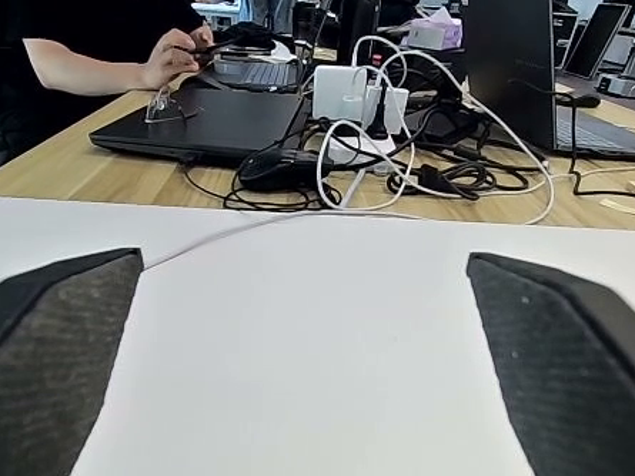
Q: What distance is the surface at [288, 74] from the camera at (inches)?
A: Roughly 45.0 inches.
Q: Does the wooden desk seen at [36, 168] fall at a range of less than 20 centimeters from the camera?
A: no
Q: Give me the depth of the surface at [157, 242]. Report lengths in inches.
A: Close to 15.5 inches.
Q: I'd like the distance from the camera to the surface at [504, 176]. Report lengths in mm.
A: It's 639 millimeters away.
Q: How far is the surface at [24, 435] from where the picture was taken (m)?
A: 0.059 meters, roughly.
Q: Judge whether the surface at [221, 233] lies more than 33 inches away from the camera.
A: no
